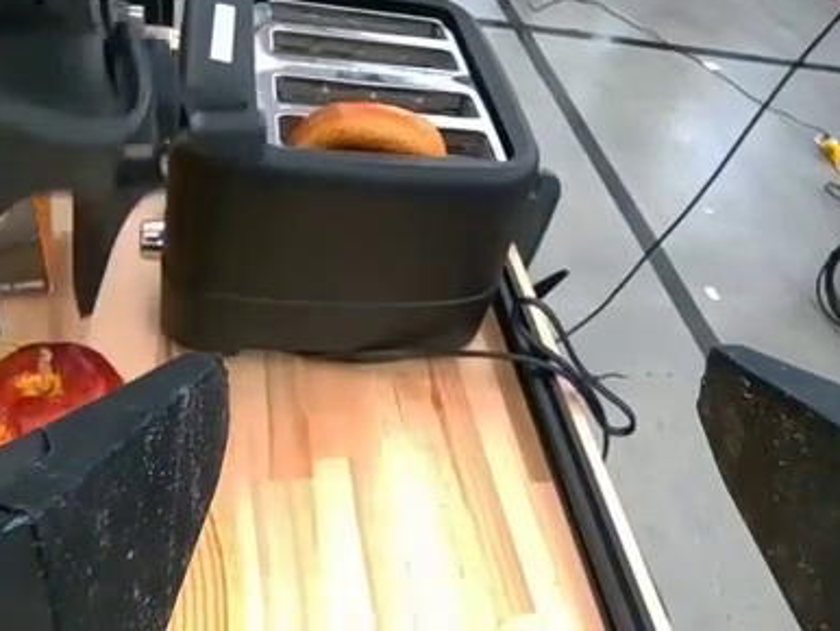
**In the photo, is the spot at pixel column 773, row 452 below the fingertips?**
Yes.

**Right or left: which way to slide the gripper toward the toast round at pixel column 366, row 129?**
left

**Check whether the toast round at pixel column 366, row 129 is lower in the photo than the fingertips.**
No.

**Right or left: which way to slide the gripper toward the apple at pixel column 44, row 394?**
left

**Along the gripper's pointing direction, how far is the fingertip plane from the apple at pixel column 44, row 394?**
The apple at pixel column 44, row 394 is 0.193 m ahead.

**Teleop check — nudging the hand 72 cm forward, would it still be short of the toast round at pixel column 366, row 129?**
No.

